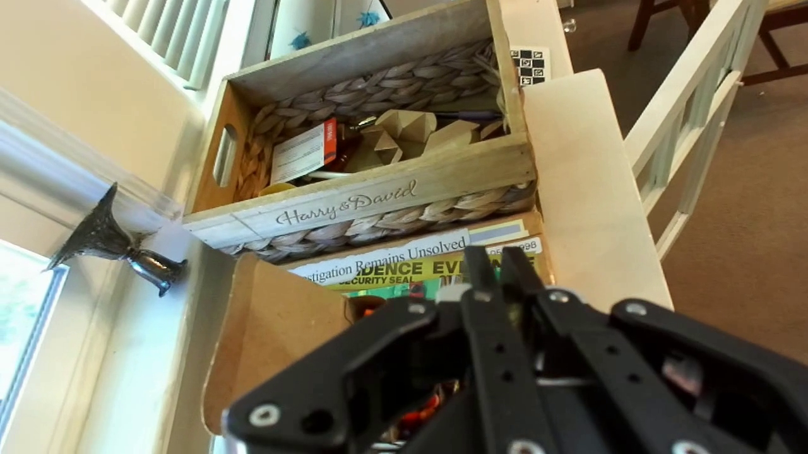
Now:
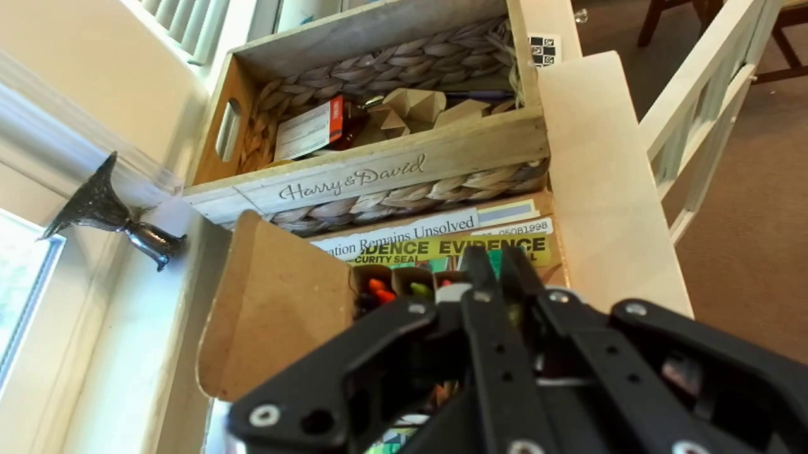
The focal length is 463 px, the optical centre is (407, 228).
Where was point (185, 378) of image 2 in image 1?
[188, 405]
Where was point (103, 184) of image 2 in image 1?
[104, 215]
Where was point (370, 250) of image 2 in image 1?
[366, 271]
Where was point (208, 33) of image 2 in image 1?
[203, 58]
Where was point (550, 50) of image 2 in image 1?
[539, 63]
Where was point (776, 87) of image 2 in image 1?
[765, 88]
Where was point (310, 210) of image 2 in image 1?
[307, 234]
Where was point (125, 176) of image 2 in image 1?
[125, 203]
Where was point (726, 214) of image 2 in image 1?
[720, 214]
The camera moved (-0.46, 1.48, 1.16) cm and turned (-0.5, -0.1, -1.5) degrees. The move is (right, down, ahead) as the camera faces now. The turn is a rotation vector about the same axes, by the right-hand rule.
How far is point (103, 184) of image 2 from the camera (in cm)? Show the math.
In image 1: (104, 215)
Lens distortion: small
Without the rotation = (104, 215) rotated by (0.5, 0.1, 1.5) degrees = (106, 203)
Disparity in y = 203 - 184 = 19 px
Pixels from centre = 203 - 228 = -25 px
Depth = (focal length × move down - pixels from centre × move ahead) / disparity = (463 × 1.48 - (-25) × 1.16) / 19 = (685.24 - (-29)) / 19 = 714.24 / 19 = 37.6 cm
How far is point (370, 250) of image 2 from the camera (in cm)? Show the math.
In image 1: (366, 271)
Lens distortion: small
Without the rotation = (366, 271) rotated by (0.5, 0.1, 1.5) degrees = (366, 266)
Disparity in y = 266 - 250 = 16 px
Pixels from centre = 266 - 228 = 38 px
Depth = (focal length × move down - pixels from centre × move ahead) / disparity = (463 × 1.48 - 38 × 1.16) / 16 = (685.24 - 44.08) / 16 = 641.16 / 16 = 40.1 cm
